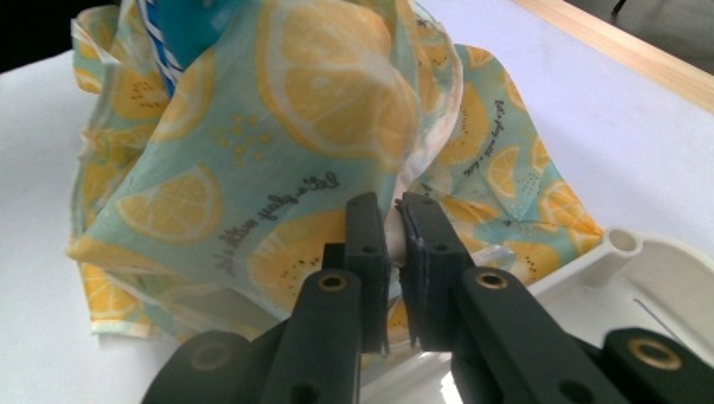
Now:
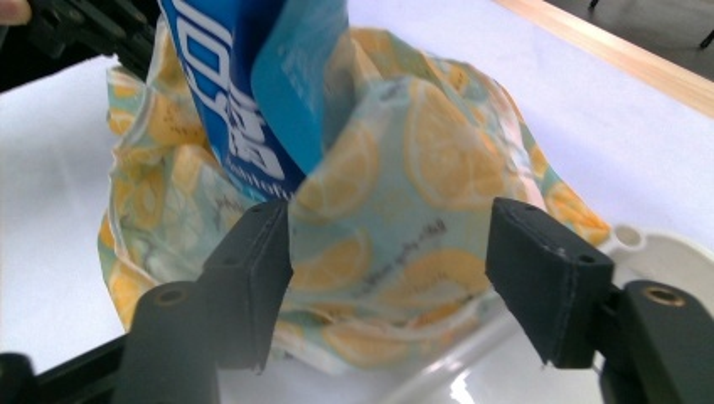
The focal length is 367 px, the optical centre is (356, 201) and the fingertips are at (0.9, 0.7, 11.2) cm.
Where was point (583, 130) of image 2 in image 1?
[588, 129]
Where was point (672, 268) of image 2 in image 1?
[671, 277]
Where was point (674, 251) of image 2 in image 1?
[673, 259]
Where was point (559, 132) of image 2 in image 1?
[562, 130]
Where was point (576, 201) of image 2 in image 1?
[575, 203]
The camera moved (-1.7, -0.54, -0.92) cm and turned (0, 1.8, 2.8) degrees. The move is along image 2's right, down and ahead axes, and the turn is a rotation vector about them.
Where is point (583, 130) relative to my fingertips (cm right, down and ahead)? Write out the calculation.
Same point in image 1: (588, 129)
Lens distortion: small
With the camera's turn undone = (588, 129) rotated by (0, -1.8, -2.8) degrees = (568, 120)
Parallax in x = 568 - 583 = -15 px
Pixels from centre = 568 - 356 = 212 px
Depth = (focal length * move right - pixels from centre * move ahead) / parallax = (367 * (-1.7) - 212 * (-0.92)) / (-15) = (-623.9 - (-195.04)) / (-15) = -428.86 / (-15) = 28.6 cm
Right of the camera ≈ 17.9 cm
Down from the camera ≈ -5.6 cm
From the fingertips = (right, down, depth) - fingertips = (17.9, -5.6, 28.6) - (0.9, 0.7, 11.2) = (17.0, -6.3, 17.4) cm
Between the fingers? no
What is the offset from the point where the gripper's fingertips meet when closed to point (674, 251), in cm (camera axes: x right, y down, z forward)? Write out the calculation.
Same point in image 1: (673, 259)
Lens distortion: small
With the camera's turn undone = (673, 259) rotated by (0, -1.8, -2.8) degrees = (656, 243)
Parallax in x = 656 - 674 = -18 px
Pixels from centre = 656 - 356 = 300 px
Depth = (focal length * move right - pixels from centre * move ahead) / parallax = (367 * (-1.7) - 300 * (-0.92)) / (-18) = (-623.9 - (-276)) / (-18) = -347.9 / (-18) = 19.3 cm
Right of the camera ≈ 16.9 cm
Down from the camera ≈ 2.7 cm
From the fingertips = (right, down, depth) - fingertips = (16.9, 2.7, 19.3) - (0.9, 0.7, 11.2) = (16.0, 2.0, 8.1) cm
Between the fingers? no
